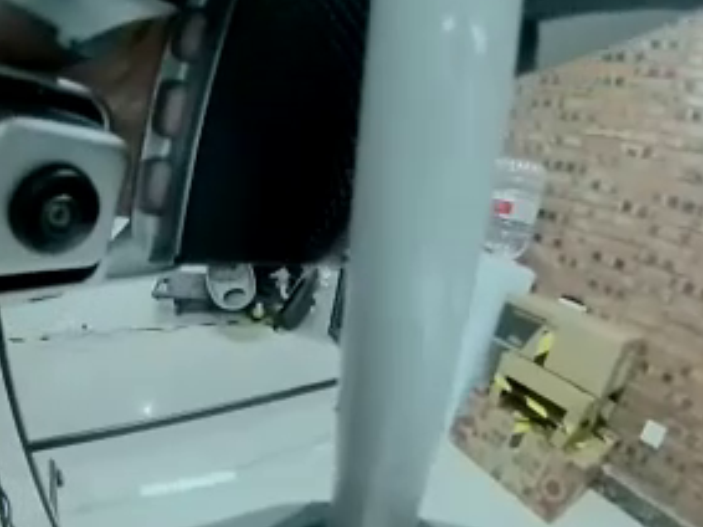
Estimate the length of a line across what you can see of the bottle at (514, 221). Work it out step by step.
Real size ≈ 39.7 cm
Endpoints: (510, 257), (523, 161)
Apparent size = √((523 - 510)² + (257 - 161)²) = 97 px
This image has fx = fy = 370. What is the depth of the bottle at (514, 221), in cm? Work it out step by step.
Depth = focal length · real size / apparent size = 370 · 39.7 / 97 = 151.4 cm
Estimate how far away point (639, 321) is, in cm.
128.6
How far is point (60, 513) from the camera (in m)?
0.858
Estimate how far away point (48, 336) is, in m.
1.650
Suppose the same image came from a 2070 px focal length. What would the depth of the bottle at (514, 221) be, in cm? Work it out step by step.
Depth = focal length · real size / apparent size = 2070 · 39.7 / 97 = 847.2 cm
